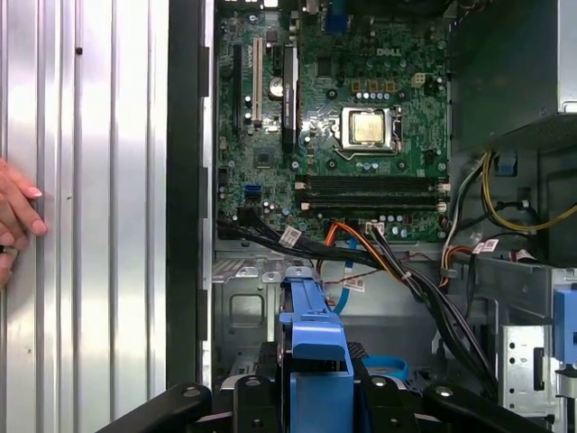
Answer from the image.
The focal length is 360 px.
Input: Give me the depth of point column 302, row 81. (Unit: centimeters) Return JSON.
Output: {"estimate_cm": 38.0}
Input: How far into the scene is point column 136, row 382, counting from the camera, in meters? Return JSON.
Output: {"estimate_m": 0.388}
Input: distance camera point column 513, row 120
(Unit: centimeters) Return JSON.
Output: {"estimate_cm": 28.8}
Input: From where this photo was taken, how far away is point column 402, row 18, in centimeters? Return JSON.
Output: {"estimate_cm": 37.1}
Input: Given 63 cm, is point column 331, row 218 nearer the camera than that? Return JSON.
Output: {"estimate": true}
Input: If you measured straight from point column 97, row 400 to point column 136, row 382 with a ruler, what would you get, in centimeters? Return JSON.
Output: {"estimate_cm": 4.7}
